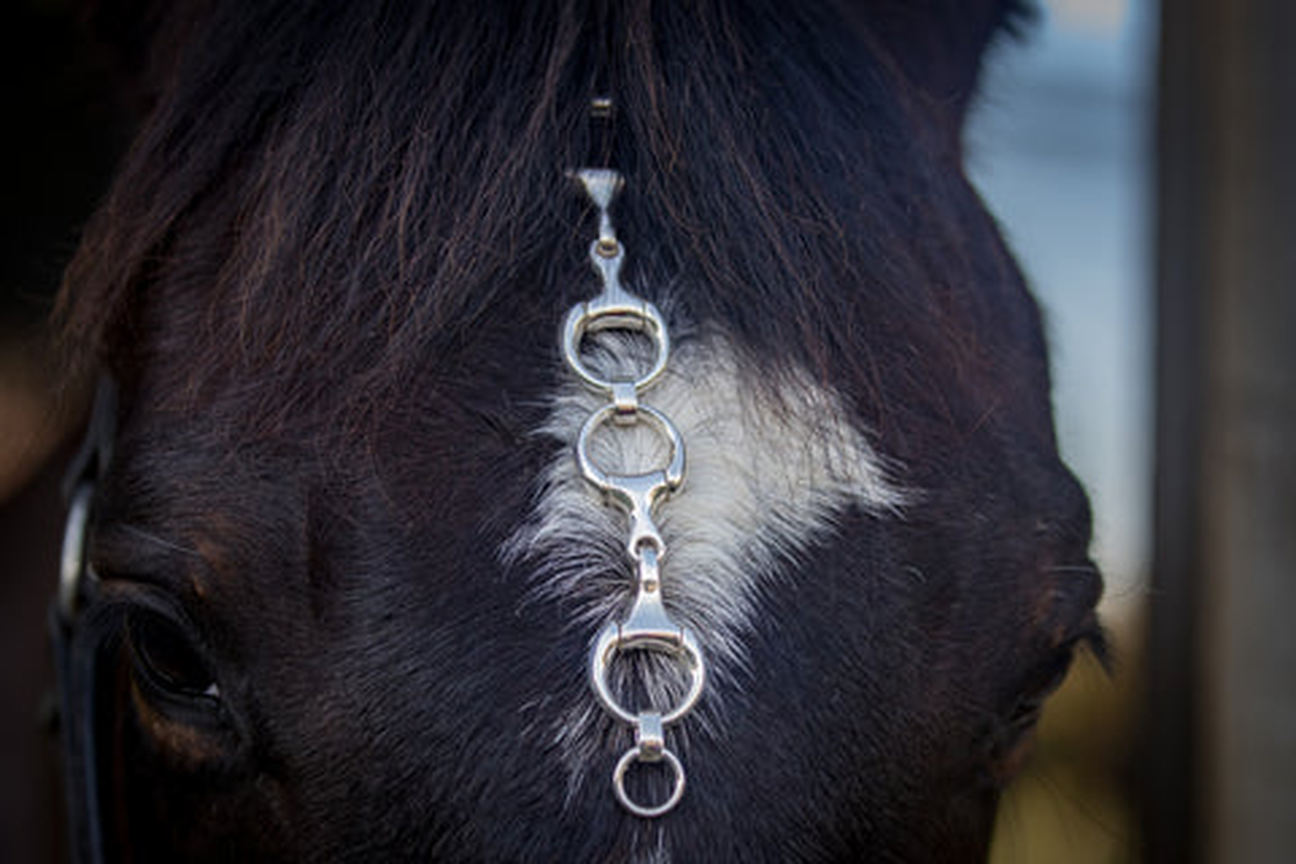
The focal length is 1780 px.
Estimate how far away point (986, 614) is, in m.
0.468
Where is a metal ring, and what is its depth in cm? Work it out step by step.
Location: (646, 643)
Opposite edges: (589, 662), (706, 673)
Size in the image = sqrt((706 - 589)**2 + (673 - 662)**2) = 118 px
True size ~ 2.7 cm
Depth = focal length * true size / size in the image = 1780 * 2.7 / 118 = 40.7 cm
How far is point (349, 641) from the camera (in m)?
0.430
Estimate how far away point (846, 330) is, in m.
0.468
